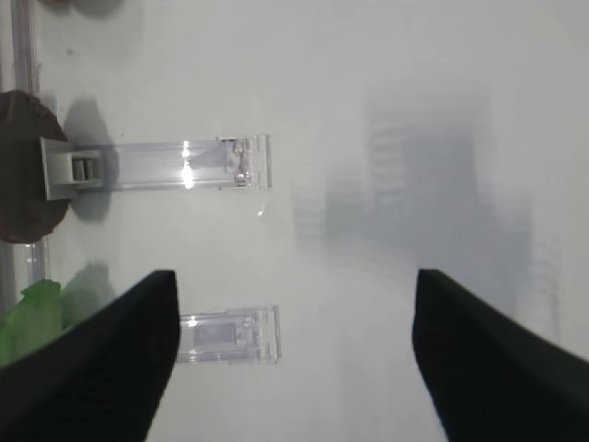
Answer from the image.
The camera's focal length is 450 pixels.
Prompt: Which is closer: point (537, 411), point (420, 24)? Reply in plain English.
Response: Between point (420, 24) and point (537, 411), the nearer to the camera turns out to be point (537, 411).

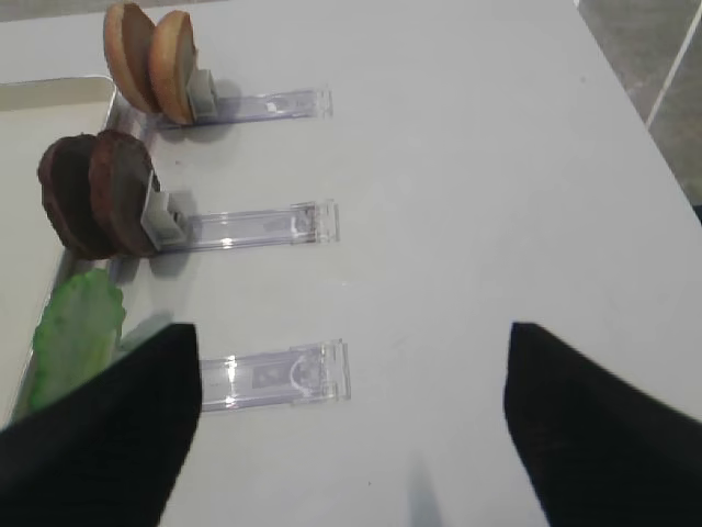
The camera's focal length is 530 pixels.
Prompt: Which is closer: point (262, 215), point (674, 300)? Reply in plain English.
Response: Between point (674, 300) and point (262, 215), the nearer to the camera turns out to be point (674, 300).

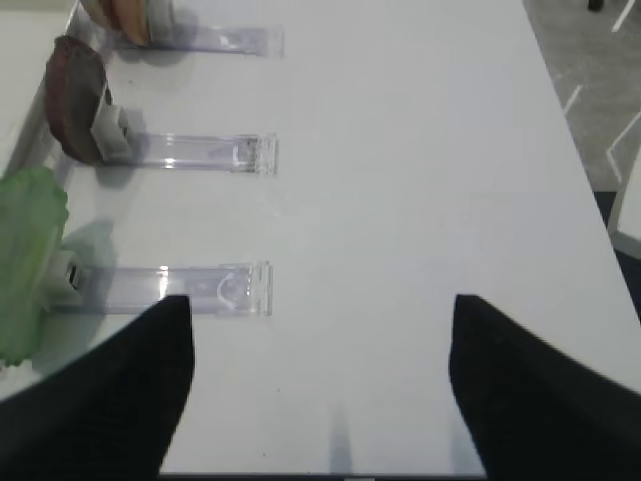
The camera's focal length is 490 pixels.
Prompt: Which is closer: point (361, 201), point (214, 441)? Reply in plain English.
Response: Between point (214, 441) and point (361, 201), the nearer to the camera turns out to be point (214, 441).

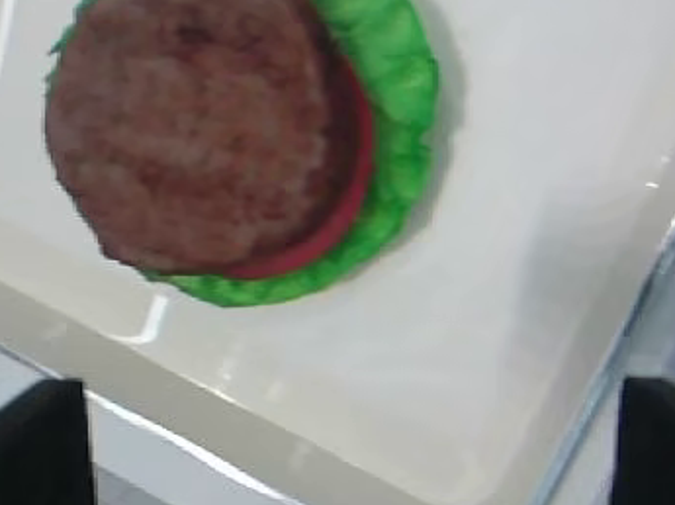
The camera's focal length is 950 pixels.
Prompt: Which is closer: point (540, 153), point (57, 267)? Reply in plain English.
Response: Between point (57, 267) and point (540, 153), the nearer to the camera turns out to be point (540, 153).

